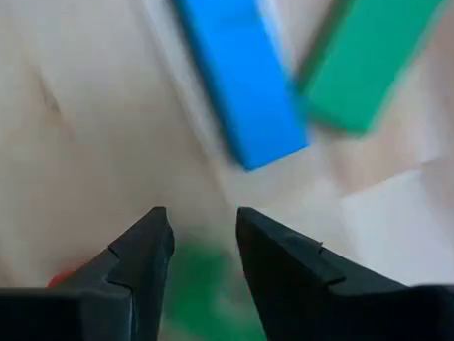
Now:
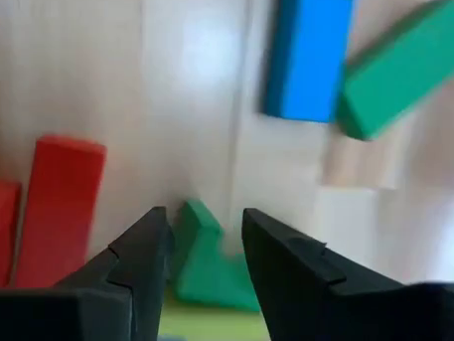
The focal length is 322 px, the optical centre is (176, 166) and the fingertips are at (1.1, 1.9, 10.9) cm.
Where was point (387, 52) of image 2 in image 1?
[339, 33]
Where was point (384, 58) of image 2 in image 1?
[339, 41]
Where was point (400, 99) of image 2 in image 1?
[383, 77]
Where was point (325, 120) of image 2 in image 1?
[306, 142]
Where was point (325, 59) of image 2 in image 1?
[263, 81]
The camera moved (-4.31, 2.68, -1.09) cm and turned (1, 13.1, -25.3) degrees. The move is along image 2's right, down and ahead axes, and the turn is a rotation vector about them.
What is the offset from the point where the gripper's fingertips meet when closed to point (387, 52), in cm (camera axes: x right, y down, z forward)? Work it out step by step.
Same point in image 1: (339, 33)
Lens distortion: small
With the camera's turn undone = (339, 33) rotated by (-1, -13.1, 25.3) degrees = (291, 111)
Shift in x = 291 - 387 = -96 px
Pixels from centre = 291 - 176 = 115 px
Depth = (focal length * move right - pixels from centre * move ahead) / shift = (322 * (-4.31) - 115 * (-1.09)) / (-96) = (-1387.82 - (-125.35)) / (-96) = -1262.47 / (-96) = 13.2 cm
Right of the camera = (x - centre x) * depth / focal length = (387 - 176) * 13.2 / 322 = 8.6 cm
Down from the camera = (y - centre y) * depth / focal length = (52 - 166) * 13.2 / 322 = -4.7 cm
From the fingertips = (right, down, depth) - fingertips = (8.6, -4.7, 13.2) - (1.1, 1.9, 10.9) = (7.5, -6.6, 2.3) cm
Between the fingers? no
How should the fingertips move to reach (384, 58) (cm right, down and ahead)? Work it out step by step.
Same point in image 1: (339, 41)
Lens distortion: small
With the camera's turn undone = (339, 41) rotated by (-1, -13.1, 25.3) degrees = (288, 117)
Shift in x = 288 - 384 = -96 px
Pixels from centre = 288 - 176 = 112 px
Depth = (focal length * move right - pixels from centre * move ahead) / shift = (322 * (-4.31) - 112 * (-1.09)) / (-96) = (-1387.82 - (-122.08)) / (-96) = -1265.74 / (-96) = 13.2 cm
Right of the camera ~ 8.7 cm
Down from the camera ~ -4.5 cm
From the fingertips = (right, down, depth) - fingertips = (8.7, -4.5, 13.2) - (1.1, 1.9, 10.9) = (7.6, -6.4, 2.3) cm
Between the fingers? no
